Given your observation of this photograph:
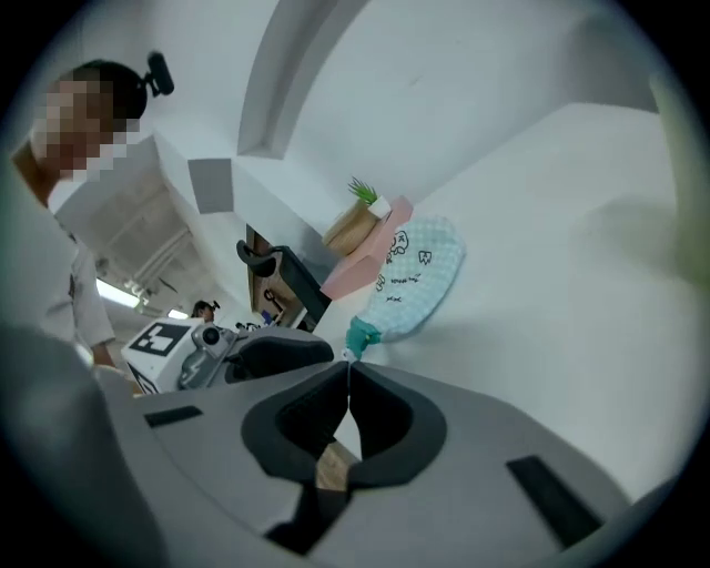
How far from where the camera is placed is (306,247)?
2.601 feet

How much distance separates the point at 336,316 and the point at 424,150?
1.841 ft

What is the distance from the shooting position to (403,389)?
0.069m

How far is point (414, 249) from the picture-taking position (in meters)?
0.195

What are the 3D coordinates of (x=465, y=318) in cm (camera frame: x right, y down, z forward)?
(10.2, 3.6, 13.4)

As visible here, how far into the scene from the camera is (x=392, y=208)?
0.447 m

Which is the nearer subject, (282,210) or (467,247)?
(467,247)

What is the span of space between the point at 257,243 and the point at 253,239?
0.098 meters

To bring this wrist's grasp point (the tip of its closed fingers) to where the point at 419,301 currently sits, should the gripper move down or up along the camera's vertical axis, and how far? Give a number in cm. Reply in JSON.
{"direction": "up", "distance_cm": 2.9}

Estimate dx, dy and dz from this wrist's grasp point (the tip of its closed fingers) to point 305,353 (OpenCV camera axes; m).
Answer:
(-0.036, 0.014, 0.034)

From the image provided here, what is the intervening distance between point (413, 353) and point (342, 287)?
0.993ft

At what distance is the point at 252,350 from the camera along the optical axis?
14.5cm

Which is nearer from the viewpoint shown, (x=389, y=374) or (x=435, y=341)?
(x=389, y=374)

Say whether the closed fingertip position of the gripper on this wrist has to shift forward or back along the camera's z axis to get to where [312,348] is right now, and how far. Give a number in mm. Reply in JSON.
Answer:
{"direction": "forward", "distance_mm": 32}

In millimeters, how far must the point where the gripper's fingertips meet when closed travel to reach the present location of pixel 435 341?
93

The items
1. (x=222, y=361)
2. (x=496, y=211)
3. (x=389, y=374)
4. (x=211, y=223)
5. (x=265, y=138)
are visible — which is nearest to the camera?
(x=389, y=374)

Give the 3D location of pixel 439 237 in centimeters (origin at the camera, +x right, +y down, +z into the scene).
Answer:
(9.6, -4.6, 17.3)

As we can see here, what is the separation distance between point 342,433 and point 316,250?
0.716 meters

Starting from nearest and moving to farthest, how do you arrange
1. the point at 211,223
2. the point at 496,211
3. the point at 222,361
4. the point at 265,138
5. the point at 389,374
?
the point at 389,374 → the point at 222,361 → the point at 496,211 → the point at 265,138 → the point at 211,223

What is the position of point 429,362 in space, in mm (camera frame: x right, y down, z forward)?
(69, 75, 135)

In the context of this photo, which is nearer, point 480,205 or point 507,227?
point 507,227

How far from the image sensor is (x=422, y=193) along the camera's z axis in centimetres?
53.7

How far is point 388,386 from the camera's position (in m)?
0.072

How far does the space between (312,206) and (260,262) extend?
0.319m

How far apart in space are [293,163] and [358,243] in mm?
571

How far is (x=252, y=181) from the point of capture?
60.0 centimetres

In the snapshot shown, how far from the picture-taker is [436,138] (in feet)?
1.248
